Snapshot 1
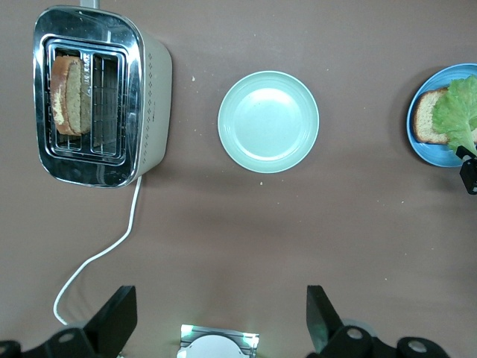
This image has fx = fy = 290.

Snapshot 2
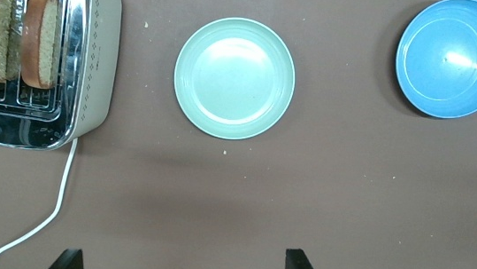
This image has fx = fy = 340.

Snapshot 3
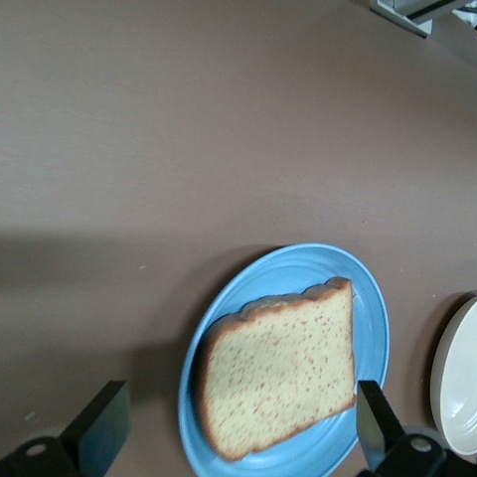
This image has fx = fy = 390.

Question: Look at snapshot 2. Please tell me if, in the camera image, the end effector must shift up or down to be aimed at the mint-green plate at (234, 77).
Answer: up

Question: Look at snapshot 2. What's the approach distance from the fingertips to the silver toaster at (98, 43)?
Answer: 301mm

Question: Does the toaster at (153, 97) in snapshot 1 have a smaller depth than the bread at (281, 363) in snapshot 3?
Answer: no

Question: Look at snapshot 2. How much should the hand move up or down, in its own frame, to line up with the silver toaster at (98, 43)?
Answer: 145mm up

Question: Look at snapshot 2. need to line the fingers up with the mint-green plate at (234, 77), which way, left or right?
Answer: right

